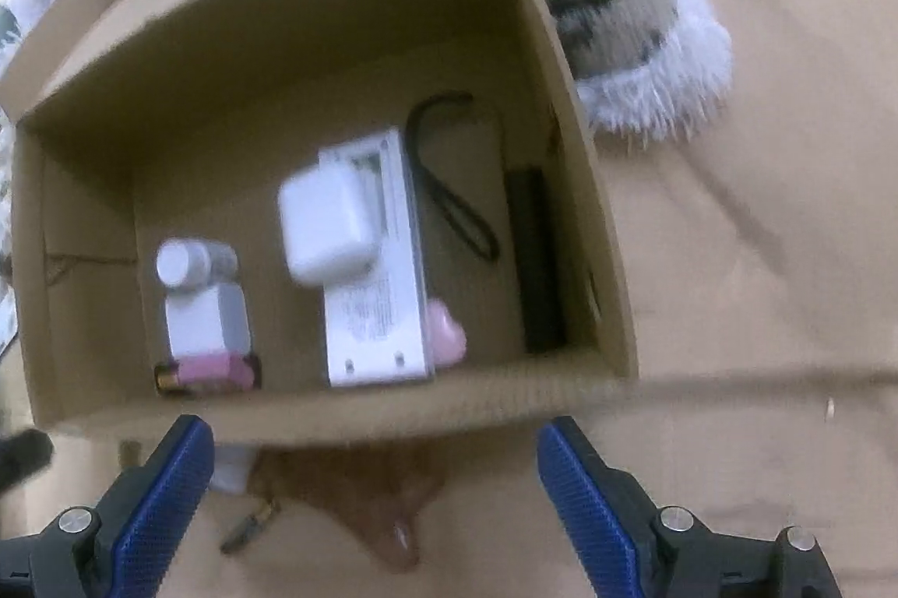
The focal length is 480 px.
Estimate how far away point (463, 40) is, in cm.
22.6
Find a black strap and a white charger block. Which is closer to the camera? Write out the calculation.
Black strap: pixel (448, 198), depth ≈ 22.9 cm
White charger block: pixel (323, 222), depth ≈ 19.9 cm
Comparison: 19.9 < 22.9
Answer: white charger block
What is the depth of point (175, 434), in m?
0.098
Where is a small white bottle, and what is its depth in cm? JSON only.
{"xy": [188, 262], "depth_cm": 23.2}
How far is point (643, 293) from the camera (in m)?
0.197
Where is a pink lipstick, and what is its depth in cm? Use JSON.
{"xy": [211, 370], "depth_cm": 24.0}
